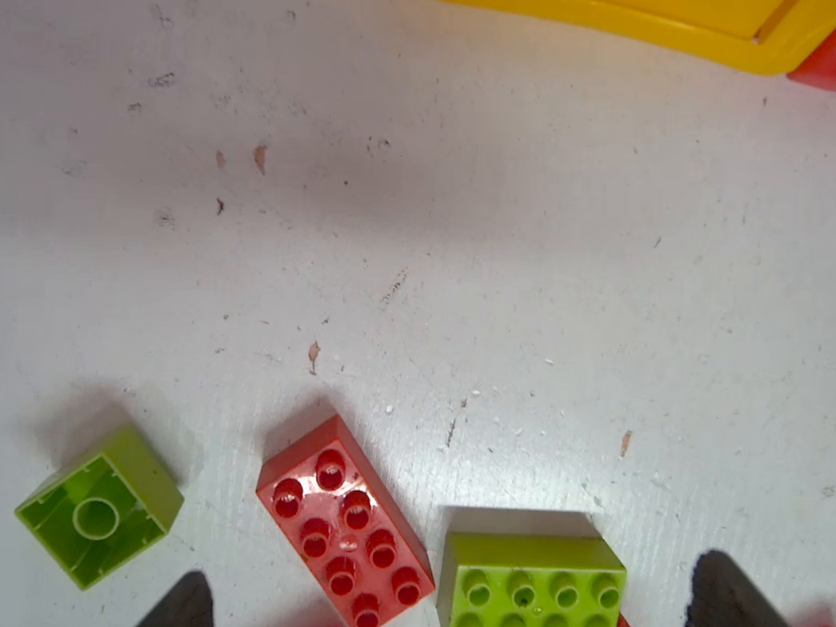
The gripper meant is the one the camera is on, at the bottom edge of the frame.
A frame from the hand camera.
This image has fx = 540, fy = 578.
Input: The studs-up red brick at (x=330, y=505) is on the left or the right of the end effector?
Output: Left.
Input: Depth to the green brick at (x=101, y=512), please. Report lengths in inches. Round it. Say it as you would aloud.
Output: Seven inches.
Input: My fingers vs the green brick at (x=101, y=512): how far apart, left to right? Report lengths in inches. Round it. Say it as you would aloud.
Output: Left four inches.
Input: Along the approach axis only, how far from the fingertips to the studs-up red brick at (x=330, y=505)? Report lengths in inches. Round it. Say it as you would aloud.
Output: Three inches.
